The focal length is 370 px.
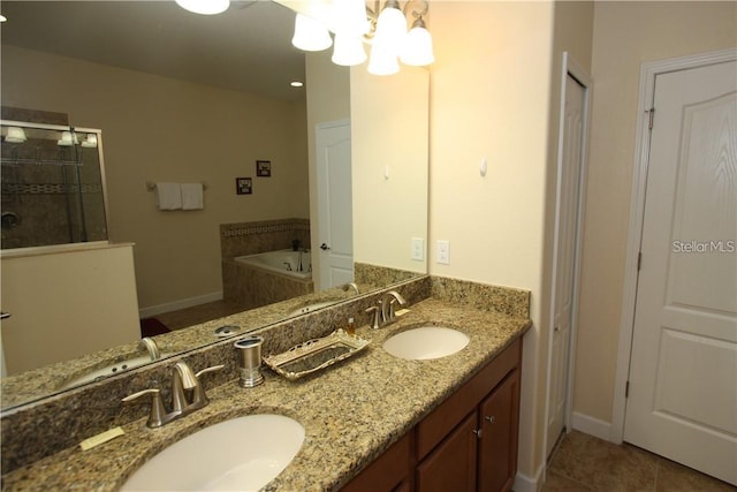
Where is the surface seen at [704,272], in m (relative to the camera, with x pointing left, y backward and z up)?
(-1.67, -1.85, -0.13)

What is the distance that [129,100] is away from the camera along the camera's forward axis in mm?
935

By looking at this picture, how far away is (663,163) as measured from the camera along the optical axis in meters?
1.90

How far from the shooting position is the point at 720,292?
5.98 ft

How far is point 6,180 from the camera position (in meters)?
0.75

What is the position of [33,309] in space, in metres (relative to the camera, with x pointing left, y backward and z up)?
(0.73, -0.81, -0.14)

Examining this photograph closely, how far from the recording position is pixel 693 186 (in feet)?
6.02

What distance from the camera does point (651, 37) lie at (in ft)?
6.14

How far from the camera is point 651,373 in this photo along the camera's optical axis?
2057mm

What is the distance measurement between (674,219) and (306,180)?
1.86 m

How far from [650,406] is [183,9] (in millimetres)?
2824

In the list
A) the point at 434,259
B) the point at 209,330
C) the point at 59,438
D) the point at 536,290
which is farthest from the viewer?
the point at 434,259

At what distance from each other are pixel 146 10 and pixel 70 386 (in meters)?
0.98

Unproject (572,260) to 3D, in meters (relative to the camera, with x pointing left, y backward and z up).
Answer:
(-1.15, -2.10, -0.08)

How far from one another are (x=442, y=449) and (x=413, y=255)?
0.99 metres

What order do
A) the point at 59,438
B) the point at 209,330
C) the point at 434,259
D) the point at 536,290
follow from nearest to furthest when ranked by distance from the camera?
the point at 59,438, the point at 209,330, the point at 536,290, the point at 434,259

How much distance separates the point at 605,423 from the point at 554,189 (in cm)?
156

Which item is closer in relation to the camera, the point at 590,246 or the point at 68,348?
the point at 68,348

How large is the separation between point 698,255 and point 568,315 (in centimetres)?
67

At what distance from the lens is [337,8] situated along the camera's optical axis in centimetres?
142

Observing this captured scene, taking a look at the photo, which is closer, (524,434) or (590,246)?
(524,434)

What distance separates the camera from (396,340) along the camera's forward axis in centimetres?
158

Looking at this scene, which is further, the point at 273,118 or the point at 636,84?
the point at 636,84
